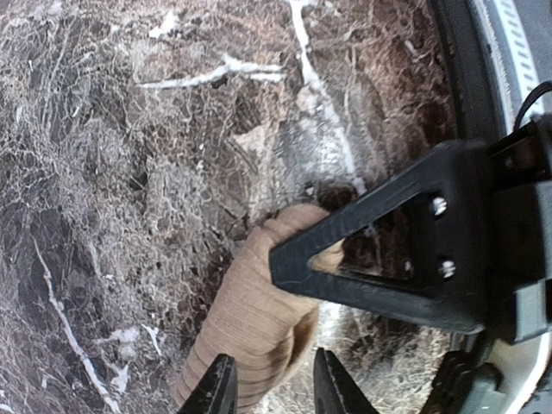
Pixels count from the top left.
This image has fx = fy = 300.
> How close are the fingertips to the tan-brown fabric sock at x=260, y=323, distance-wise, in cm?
2.2 centimetres.
